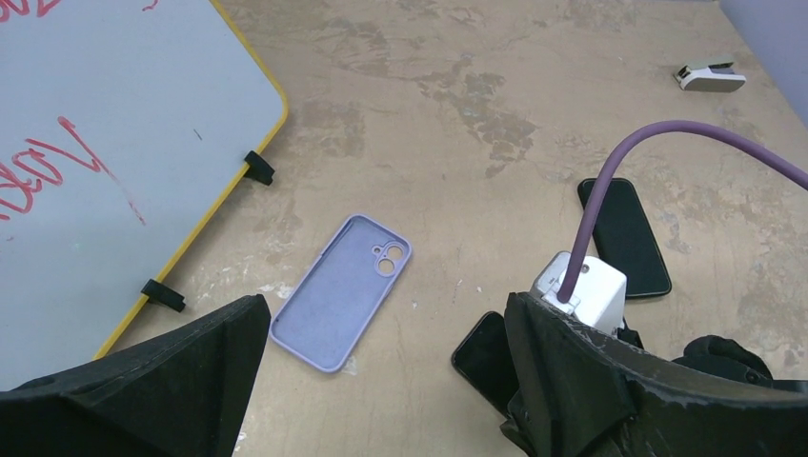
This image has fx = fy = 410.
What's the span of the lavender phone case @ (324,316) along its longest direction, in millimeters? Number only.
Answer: 150
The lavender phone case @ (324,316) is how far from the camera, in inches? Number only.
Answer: 14.9
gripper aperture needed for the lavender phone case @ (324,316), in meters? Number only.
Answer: 0.075
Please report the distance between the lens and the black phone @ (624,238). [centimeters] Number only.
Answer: 47.2
